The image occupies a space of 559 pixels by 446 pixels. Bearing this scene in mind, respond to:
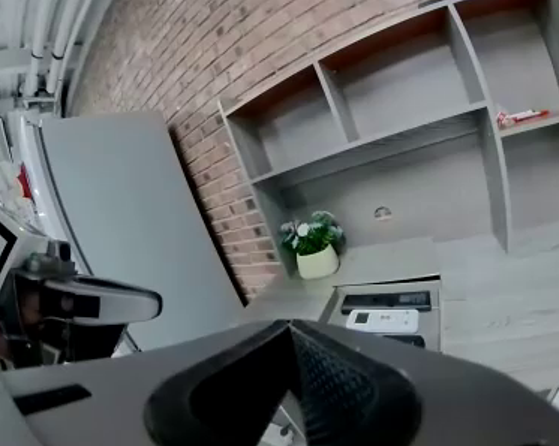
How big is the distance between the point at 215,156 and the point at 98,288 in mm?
818

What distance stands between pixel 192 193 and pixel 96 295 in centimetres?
98.0

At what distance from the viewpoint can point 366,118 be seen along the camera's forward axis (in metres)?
0.554

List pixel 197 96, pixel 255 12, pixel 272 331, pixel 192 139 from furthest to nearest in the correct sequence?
pixel 192 139 → pixel 197 96 → pixel 255 12 → pixel 272 331

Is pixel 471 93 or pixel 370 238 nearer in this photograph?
pixel 471 93

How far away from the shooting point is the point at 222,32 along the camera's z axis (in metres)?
0.661

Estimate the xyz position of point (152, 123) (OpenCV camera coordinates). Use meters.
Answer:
(-0.549, -0.421, 0.849)

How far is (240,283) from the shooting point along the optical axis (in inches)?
45.06

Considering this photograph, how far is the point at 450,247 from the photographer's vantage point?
1.707 feet

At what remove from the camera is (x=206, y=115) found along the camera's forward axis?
847 millimetres

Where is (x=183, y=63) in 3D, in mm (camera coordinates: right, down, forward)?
(-417, -678, 803)

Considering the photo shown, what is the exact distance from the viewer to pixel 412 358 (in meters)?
0.062

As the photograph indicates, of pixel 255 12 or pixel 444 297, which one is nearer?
pixel 444 297

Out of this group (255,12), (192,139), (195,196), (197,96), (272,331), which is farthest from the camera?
(195,196)

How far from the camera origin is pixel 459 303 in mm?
353

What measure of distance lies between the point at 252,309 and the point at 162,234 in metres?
0.473

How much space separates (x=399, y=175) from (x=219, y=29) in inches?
32.05

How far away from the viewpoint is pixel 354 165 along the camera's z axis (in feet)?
1.982

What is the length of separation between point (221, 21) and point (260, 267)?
3.339ft

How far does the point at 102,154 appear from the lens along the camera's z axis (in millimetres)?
676

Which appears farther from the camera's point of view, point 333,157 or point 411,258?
point 333,157

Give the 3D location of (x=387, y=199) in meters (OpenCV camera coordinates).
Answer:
(0.312, -0.066, 0.612)

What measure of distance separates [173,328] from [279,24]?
1128 mm
